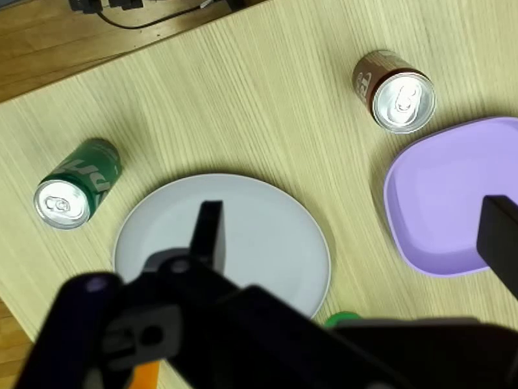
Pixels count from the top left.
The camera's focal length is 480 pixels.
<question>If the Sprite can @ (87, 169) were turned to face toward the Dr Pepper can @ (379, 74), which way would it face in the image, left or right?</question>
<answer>Right.</answer>
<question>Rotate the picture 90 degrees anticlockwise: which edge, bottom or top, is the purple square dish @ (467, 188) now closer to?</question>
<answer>Top.</answer>
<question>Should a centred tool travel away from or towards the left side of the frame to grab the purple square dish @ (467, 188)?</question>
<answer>Away from.</answer>
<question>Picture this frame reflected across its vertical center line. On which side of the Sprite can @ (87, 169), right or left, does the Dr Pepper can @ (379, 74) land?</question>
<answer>Left.</answer>
